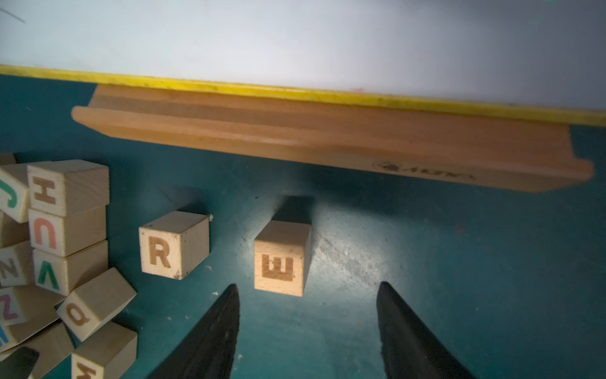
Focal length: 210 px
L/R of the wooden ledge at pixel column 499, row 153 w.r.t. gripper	right
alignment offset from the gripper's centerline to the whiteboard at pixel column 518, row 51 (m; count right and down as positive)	[0.068, -0.093]
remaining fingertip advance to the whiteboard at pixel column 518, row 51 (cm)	1.5
